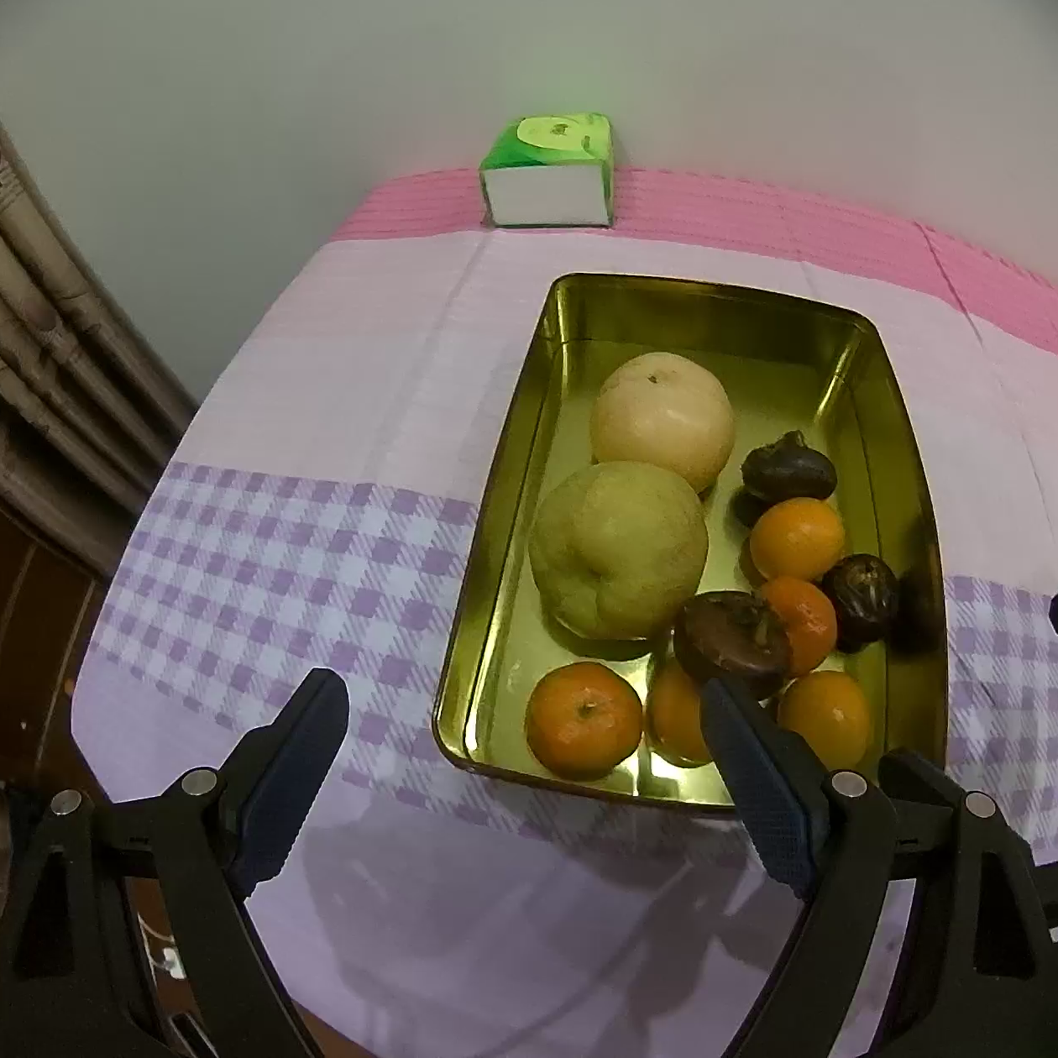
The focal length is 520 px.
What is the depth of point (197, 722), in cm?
20.1
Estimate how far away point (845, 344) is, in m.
0.221
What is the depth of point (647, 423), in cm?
19.2
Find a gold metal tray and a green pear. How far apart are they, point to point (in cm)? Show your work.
Gold metal tray: pixel (793, 362), depth: about 24.8 cm
Green pear: pixel (620, 532), depth: about 15.5 cm
Difference across the image: about 15.4 cm
Depth difference = 24.8 - 15.5 = 9.3 cm
Distance = sqrt(difference across the image^2 + depth difference^2) = sqrt(15.4^2 + 9.3^2) = 18.0 cm
